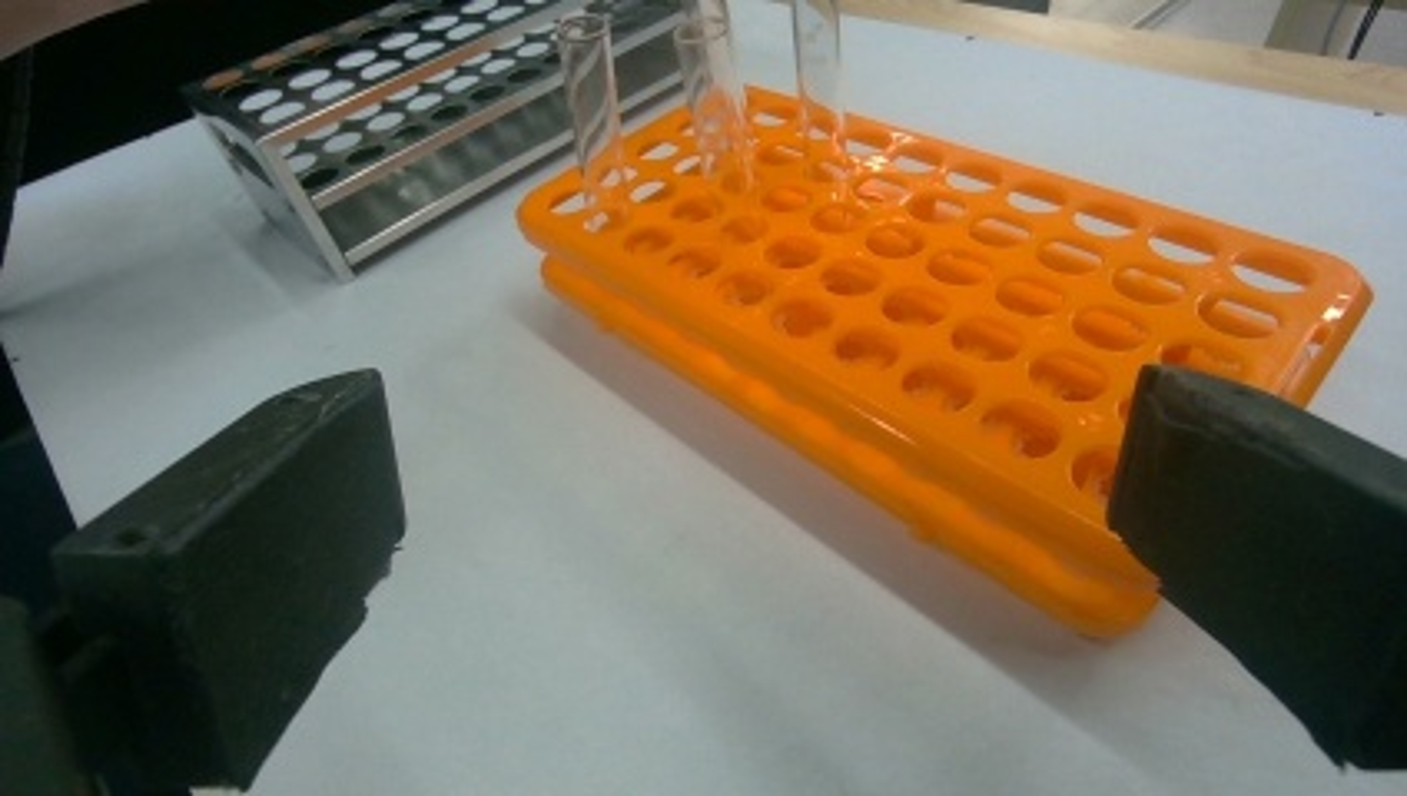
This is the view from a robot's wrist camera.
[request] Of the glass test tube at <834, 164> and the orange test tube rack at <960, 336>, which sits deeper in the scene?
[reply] The glass test tube
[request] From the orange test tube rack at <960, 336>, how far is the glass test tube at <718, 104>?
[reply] About 125 millimeters
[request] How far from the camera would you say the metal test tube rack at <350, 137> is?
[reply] About 337 millimeters
